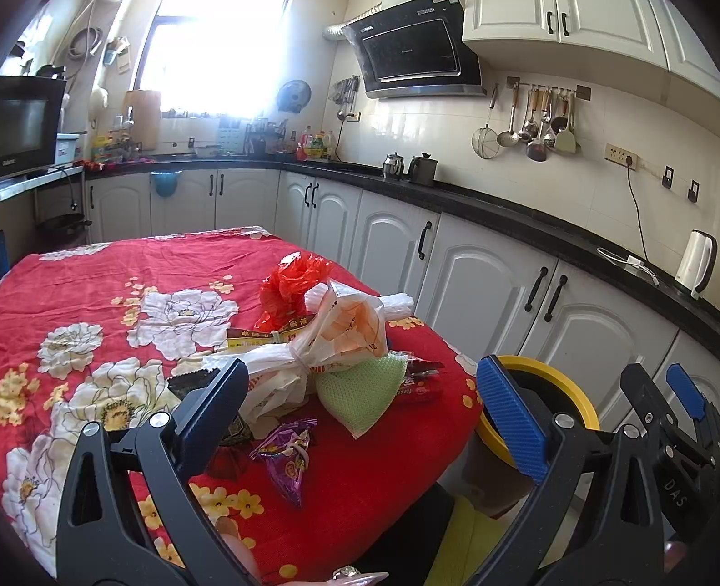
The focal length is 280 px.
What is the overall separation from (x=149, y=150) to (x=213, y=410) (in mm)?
2245

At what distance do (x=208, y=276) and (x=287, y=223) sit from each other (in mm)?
1290

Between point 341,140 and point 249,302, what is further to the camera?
point 341,140

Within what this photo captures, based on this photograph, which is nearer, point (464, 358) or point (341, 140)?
point (464, 358)

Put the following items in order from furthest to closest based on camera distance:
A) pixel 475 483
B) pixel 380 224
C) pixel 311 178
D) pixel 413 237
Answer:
pixel 311 178
pixel 380 224
pixel 413 237
pixel 475 483

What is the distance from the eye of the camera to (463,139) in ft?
4.08

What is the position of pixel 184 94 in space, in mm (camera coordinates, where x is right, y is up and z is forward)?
(-1298, 1457, 1371)

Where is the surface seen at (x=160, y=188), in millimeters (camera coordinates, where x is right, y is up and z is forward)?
(-1081, 556, 1155)

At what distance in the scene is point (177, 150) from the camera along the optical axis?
1554 millimetres

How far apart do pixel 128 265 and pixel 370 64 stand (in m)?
1.86

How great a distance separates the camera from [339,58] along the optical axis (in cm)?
184.6

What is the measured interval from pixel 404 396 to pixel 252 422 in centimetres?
15.4

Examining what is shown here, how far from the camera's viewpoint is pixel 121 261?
0.42 m

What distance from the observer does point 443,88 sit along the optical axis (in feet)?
3.85

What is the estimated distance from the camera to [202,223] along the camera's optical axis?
1458mm

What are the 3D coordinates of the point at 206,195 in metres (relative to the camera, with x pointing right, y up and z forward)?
(-0.905, 0.570, 1.405)

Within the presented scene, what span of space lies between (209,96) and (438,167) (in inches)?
69.30

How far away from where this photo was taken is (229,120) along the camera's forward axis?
66.57 inches

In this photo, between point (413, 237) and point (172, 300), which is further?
point (413, 237)

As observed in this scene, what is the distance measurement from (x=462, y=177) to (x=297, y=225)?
3.169 ft

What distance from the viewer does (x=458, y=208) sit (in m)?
0.76

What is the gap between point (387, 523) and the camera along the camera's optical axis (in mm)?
176

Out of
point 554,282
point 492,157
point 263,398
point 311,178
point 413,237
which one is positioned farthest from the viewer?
point 311,178
